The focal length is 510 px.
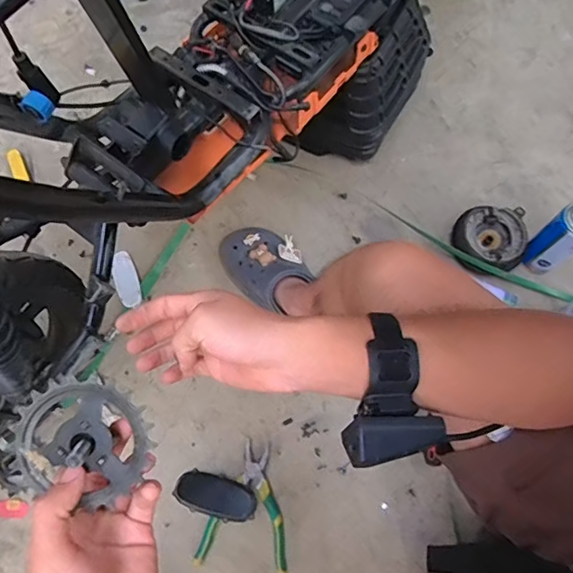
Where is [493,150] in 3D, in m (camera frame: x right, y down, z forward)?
(0.413, -0.272, 1.012)

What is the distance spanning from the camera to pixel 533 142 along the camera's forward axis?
1.021 metres

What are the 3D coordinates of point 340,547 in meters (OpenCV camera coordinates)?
(0.082, 0.395, 0.767)

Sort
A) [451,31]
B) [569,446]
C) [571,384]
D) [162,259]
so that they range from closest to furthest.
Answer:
[571,384]
[569,446]
[162,259]
[451,31]

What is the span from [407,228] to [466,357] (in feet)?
1.884

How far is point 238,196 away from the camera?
3.119ft

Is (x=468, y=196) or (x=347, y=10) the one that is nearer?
(x=347, y=10)

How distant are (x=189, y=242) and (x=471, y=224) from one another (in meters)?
0.503

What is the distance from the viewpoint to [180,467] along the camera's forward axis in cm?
79.2

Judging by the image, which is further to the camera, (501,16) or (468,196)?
(501,16)

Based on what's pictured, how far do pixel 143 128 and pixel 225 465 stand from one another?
1.698ft

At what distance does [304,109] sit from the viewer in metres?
0.707

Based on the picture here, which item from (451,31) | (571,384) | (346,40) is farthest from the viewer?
(451,31)

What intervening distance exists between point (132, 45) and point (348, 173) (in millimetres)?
535

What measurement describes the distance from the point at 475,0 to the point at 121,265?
3.227 ft

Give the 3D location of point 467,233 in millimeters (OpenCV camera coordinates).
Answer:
(313, -92, 878)

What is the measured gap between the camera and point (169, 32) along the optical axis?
1.115 meters

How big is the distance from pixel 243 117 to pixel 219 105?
4.3 cm

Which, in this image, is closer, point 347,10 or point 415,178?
point 347,10

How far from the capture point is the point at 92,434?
0.325 meters

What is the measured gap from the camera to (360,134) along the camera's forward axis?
2.975ft

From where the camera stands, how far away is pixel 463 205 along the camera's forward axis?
3.156 feet

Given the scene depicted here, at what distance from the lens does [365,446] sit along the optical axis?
346mm
